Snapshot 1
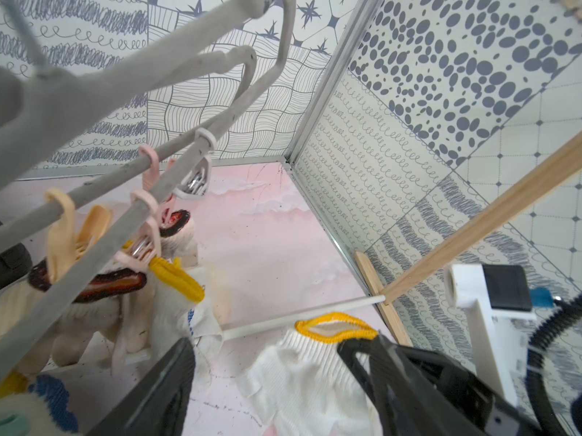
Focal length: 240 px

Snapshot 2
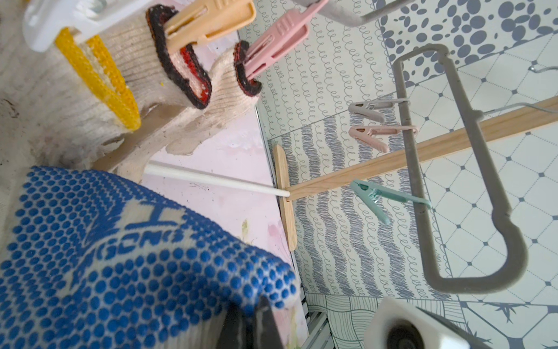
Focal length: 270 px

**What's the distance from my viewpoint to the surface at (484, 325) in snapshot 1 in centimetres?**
Approx. 17.9 centimetres.

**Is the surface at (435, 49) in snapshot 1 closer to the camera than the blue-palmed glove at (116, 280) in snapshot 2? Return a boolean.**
False

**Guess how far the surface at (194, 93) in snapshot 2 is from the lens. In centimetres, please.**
Approx. 16.6 centimetres.

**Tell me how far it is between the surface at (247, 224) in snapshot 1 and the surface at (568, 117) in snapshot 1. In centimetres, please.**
Approx. 50.5 centimetres.

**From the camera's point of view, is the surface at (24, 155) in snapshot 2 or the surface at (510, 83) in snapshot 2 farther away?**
The surface at (510, 83) in snapshot 2.

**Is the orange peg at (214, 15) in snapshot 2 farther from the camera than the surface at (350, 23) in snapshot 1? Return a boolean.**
False

